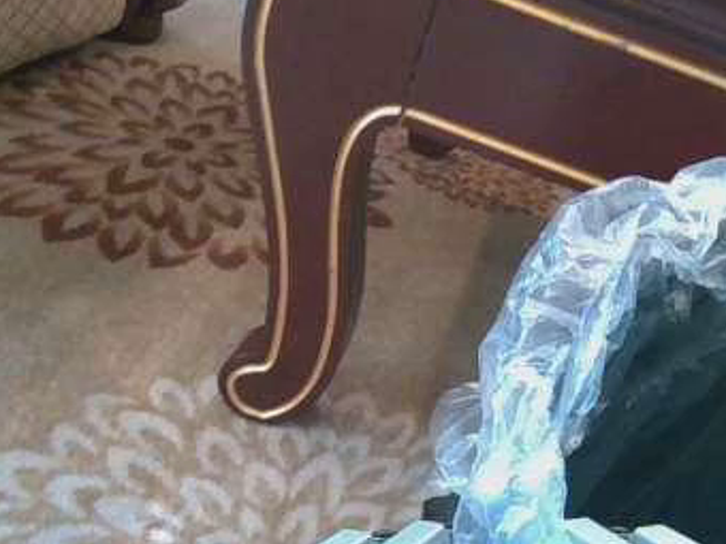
The straight-line distance between the surface at x=199, y=5 and the surface at x=167, y=182 is 70.3 cm.
The straight-line distance between the surface at x=564, y=165 and the surface at x=255, y=308 is 42.2 cm.
The straight-line distance between the surface at x=434, y=165 and the surface at x=195, y=13 is 58.2 cm.
As far as I can tell, the surface at x=368, y=293 is 96.5 cm from the camera.
Of the surface at x=199, y=5 and the surface at x=434, y=165, the one with the larger depth is the surface at x=199, y=5.
The surface at x=195, y=13 sits 159.1 cm from the camera.
The surface at x=255, y=308 has a depth from the camera of 88.9 cm.
